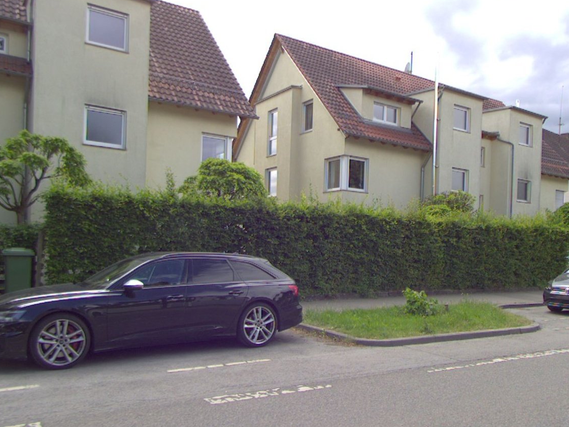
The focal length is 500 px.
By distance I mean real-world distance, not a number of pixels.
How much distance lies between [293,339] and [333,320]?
141 cm

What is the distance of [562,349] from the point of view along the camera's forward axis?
757cm

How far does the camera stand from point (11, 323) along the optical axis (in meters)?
6.07

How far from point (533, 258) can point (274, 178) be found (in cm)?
1174

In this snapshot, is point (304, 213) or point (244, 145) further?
point (244, 145)

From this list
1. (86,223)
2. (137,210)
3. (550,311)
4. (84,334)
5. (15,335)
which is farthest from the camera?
(550,311)

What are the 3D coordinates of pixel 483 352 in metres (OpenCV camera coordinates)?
(2.94, 1.97, 7.24)

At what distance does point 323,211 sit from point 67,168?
6.68 meters

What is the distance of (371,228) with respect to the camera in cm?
1501

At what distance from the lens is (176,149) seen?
671 inches

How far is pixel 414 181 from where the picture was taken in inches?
910

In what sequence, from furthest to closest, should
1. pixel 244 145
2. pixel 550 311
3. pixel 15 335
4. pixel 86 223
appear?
pixel 244 145
pixel 550 311
pixel 86 223
pixel 15 335

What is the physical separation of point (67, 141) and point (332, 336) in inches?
390

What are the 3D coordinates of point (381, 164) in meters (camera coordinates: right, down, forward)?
(4.25, -2.06, 22.10)

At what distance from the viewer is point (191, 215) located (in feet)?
39.3

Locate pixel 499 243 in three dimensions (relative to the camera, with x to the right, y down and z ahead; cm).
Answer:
(785, 107, 1820)

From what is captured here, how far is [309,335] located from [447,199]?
1210cm

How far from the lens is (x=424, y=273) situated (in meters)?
16.2

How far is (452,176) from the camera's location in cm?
2456

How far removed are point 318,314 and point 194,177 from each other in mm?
6069

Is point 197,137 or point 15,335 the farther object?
point 197,137

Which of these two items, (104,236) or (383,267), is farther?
(383,267)

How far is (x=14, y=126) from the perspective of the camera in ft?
38.8
